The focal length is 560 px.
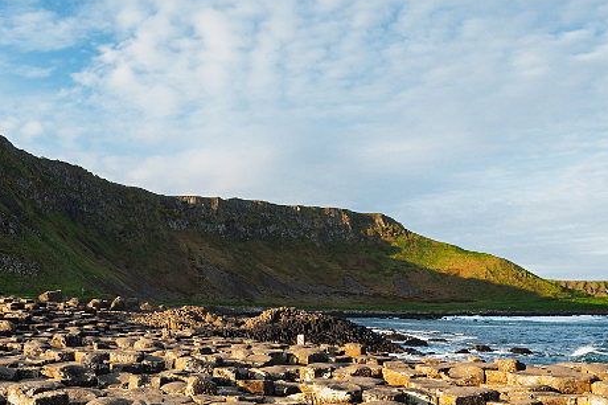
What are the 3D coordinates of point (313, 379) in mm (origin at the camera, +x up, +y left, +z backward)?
(-3363, -147, -10602)

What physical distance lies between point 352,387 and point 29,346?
23.2 feet

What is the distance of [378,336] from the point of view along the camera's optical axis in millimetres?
32776

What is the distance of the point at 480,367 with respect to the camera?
43.4 ft

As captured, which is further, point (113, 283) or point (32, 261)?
point (113, 283)

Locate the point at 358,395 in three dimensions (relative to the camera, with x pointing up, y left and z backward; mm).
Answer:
(-3061, -811, -8964)

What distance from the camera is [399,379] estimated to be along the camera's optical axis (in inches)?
443

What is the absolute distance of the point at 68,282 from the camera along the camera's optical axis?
5096 cm

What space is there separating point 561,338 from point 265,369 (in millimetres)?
56653

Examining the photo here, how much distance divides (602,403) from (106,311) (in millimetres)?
23491

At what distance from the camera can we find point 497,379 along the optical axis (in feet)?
41.0

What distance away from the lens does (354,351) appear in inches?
649

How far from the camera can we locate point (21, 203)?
67.9m

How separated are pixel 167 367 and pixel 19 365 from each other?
2.97m

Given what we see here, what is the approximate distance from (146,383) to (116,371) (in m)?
1.36

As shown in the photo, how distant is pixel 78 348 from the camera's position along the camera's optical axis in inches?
462

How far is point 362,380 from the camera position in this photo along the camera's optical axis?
1084cm

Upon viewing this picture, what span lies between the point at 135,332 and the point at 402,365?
380 inches

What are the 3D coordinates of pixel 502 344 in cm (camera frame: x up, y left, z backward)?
(-1156, -1476, -4801)
